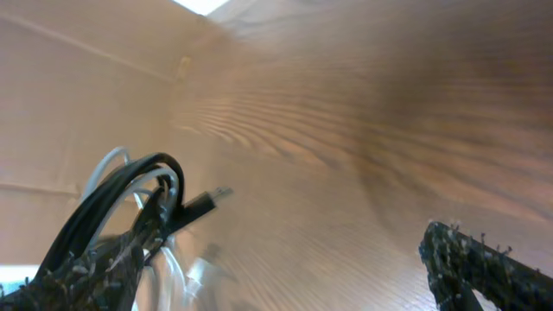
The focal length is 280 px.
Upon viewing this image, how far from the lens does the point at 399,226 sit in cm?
22.7

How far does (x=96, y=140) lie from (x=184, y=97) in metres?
0.27

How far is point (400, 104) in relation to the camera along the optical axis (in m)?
0.25

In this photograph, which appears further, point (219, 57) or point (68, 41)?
point (68, 41)

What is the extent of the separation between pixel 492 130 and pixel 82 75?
2.811ft

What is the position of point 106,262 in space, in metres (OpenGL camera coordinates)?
(-0.046, -0.030, -0.077)

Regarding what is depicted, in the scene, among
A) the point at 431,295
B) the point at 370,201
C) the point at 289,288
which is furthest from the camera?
the point at 289,288

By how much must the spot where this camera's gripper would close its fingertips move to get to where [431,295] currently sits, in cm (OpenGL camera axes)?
(11.2, -6.6, -10.2)

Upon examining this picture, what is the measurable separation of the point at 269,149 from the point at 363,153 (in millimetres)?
157

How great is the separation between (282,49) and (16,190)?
739 mm

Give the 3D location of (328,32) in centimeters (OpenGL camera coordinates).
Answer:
(7.0, 15.6, -35.8)

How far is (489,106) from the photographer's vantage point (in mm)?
197

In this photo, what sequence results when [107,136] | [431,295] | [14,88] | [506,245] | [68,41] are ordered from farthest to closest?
1. [107,136]
2. [68,41]
3. [14,88]
4. [431,295]
5. [506,245]

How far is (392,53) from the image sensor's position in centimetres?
27.3

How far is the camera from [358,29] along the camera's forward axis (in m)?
0.32

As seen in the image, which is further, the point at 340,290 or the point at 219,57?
the point at 219,57

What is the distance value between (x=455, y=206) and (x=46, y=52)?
0.88 meters

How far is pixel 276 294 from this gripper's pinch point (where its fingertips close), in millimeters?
255

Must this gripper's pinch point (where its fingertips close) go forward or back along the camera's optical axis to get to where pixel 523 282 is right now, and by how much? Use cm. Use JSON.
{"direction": "back", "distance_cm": 3.7}

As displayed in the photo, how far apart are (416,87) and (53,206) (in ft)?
2.91

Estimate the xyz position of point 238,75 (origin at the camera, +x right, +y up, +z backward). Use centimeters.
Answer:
(-6.9, 15.1, -53.8)

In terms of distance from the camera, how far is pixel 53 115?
70.0 cm

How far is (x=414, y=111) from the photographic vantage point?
24.1cm

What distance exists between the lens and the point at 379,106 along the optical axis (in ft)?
0.89

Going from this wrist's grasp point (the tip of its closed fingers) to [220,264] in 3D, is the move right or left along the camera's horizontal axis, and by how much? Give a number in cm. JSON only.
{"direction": "left", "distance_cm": 8.1}

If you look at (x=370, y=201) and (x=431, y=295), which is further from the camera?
(x=370, y=201)

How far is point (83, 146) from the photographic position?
0.75 meters
